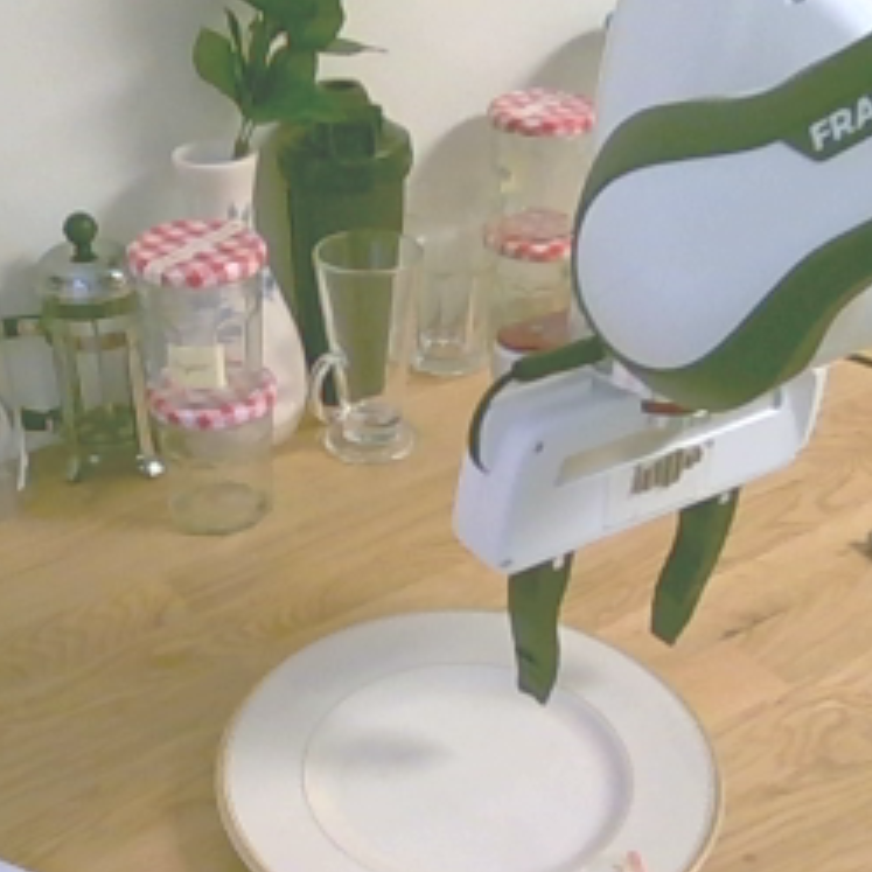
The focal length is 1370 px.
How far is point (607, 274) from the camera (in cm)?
44.3
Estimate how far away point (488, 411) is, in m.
0.565
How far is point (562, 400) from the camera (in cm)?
57.5
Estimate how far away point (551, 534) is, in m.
0.605
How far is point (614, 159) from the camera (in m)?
0.441
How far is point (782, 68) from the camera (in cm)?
49.2
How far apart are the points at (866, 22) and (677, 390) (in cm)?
14.9
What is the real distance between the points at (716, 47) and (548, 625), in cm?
26.6
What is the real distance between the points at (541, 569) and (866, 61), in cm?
29.3
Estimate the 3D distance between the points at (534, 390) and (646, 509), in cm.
9.6
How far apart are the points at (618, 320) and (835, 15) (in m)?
0.141
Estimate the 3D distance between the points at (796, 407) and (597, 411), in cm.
13.3
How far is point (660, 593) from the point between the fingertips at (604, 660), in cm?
4.7
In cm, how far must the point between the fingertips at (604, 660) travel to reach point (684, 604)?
5.0
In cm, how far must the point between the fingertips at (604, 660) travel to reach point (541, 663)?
5.6
